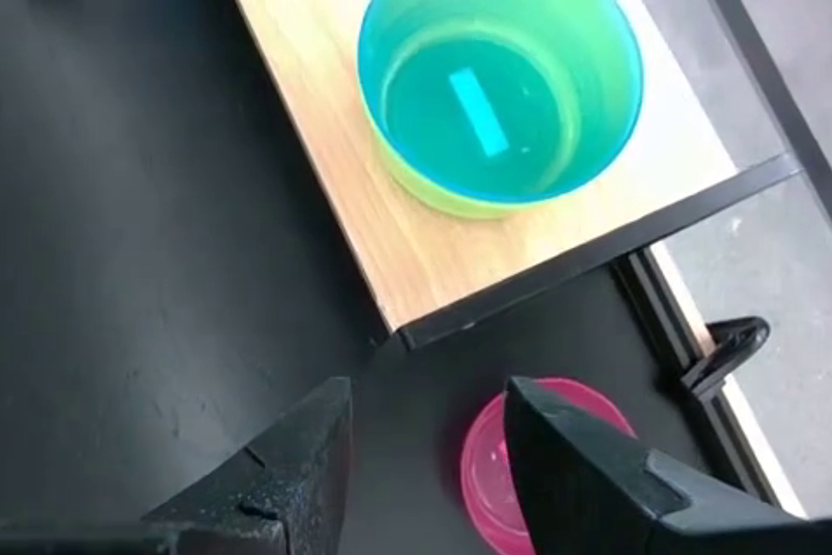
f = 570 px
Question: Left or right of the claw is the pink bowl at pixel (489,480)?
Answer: right

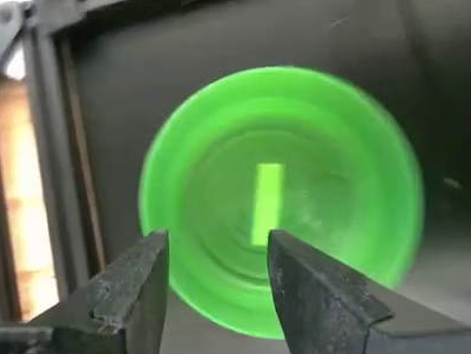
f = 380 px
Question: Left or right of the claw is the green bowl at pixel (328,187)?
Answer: right

